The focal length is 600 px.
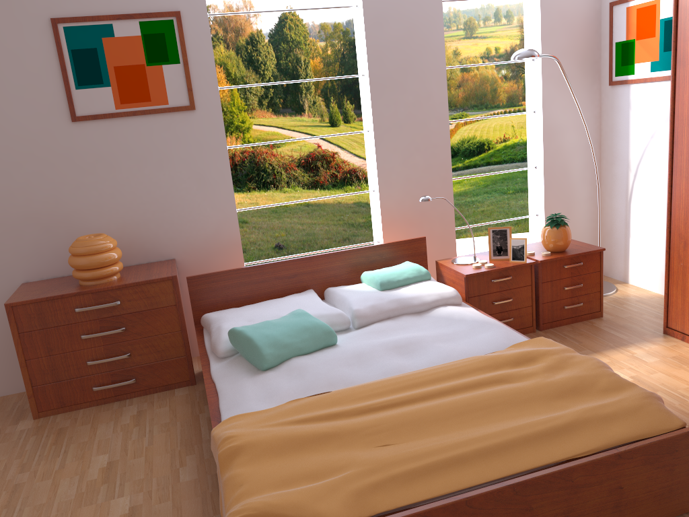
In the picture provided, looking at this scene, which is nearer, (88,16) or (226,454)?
(226,454)

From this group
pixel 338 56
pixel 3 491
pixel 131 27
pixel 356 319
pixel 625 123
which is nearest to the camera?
pixel 3 491

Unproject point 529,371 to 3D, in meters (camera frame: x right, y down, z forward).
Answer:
(0.69, 0.42, 2.23)

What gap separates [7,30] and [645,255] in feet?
12.9

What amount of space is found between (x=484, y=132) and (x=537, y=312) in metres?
2.81

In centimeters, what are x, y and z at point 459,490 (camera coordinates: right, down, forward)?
(32, 65, 167)

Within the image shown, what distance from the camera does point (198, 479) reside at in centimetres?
237

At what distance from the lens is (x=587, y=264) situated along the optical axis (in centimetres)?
347

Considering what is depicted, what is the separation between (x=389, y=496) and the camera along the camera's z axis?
1.66 meters

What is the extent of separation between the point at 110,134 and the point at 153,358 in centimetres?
123

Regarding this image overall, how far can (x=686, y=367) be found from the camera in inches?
113

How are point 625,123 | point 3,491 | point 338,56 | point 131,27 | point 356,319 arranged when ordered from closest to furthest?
point 3,491
point 356,319
point 131,27
point 625,123
point 338,56

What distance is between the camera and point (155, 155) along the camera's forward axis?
3.32m

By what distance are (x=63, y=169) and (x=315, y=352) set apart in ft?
5.64

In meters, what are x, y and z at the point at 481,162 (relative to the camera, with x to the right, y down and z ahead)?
(1.35, -0.94, 5.88)

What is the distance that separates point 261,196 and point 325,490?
4206 millimetres

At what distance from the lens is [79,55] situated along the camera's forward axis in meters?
3.11

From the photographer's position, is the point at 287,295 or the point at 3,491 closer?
the point at 3,491

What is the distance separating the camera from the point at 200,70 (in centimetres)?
330

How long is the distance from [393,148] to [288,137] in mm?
2102

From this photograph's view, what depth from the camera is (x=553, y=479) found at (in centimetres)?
172

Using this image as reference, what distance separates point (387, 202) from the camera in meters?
3.77

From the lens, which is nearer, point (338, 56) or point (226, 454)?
point (226, 454)
